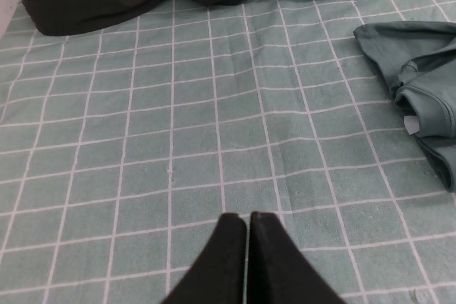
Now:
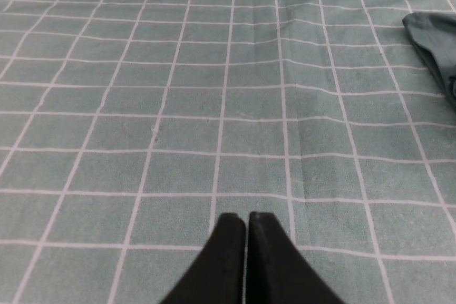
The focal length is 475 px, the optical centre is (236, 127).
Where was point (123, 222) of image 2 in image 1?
[162, 252]
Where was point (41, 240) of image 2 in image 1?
[107, 276]
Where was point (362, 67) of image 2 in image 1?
[325, 83]
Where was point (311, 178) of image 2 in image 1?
[295, 192]
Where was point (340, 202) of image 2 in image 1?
[317, 209]
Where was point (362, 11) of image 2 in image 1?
[320, 26]
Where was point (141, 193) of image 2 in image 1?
[170, 226]
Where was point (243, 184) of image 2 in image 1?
[244, 207]
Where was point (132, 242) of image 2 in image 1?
[172, 266]
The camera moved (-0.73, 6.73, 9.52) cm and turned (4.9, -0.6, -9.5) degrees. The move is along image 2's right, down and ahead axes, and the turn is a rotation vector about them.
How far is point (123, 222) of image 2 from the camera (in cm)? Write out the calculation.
Match in image 1: (162, 252)
Lens distortion: small
Without the rotation = (162, 252) rotated by (-4.9, 0.6, 9.5) degrees = (142, 282)
Parallax in y = 282 − 222 = 60 px
Pixels from centre = 282 − 127 = 155 px
Depth = (focal length × move down − pixels from centre × move ahead) ÷ parallax = (475 × 6.73 − 155 × 9.52) ÷ 60 = (3196.75 − 1475.6) ÷ 60 = 1721.15 ÷ 60 = 28.7 cm
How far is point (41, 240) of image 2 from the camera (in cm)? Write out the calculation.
Match in image 1: (107, 276)
Lens distortion: small
Without the rotation = (107, 276) rotated by (-4.9, 0.6, 9.5) degrees = (82, 297)
Parallax in y = 297 − 240 = 57 px
Pixels from centre = 297 − 127 = 170 px
Depth = (focal length × move down − pixels from centre × move ahead) ÷ parallax = (475 × 6.73 − 170 × 9.52) ÷ 57 = (3196.75 − 1618.4) ÷ 57 = 1578.35 ÷ 57 = 27.7 cm
